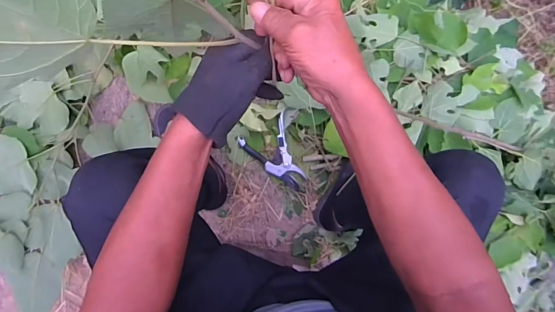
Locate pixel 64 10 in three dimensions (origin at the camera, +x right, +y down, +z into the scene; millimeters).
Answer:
(-147, -101, 243)

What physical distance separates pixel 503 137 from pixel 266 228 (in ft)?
1.944

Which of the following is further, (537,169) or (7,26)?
(537,169)

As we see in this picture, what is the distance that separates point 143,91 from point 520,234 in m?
0.914

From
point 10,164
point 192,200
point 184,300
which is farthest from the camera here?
point 10,164

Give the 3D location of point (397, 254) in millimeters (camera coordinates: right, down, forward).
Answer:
(114, 94, 336)

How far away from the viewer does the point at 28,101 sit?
0.722 meters

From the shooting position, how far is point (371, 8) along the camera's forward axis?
817mm

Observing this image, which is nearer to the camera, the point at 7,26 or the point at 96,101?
the point at 7,26

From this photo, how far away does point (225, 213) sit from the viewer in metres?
0.856

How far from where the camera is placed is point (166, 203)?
0.341 m

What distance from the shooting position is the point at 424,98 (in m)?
0.781

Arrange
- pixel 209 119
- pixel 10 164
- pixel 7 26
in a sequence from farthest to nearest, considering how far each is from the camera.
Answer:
pixel 10 164 > pixel 209 119 > pixel 7 26

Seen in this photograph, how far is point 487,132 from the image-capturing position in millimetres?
793

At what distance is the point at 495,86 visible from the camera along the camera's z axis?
79.6 cm

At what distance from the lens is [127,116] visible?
79.1 cm

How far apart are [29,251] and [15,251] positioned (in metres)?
0.026

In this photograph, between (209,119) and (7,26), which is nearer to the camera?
(7,26)

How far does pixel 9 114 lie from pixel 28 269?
335mm

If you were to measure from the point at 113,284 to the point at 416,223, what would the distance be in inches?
10.98

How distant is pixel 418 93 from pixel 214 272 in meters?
0.587

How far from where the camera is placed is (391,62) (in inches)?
30.82

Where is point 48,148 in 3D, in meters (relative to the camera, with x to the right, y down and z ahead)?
(-0.467, -0.015, 0.719)
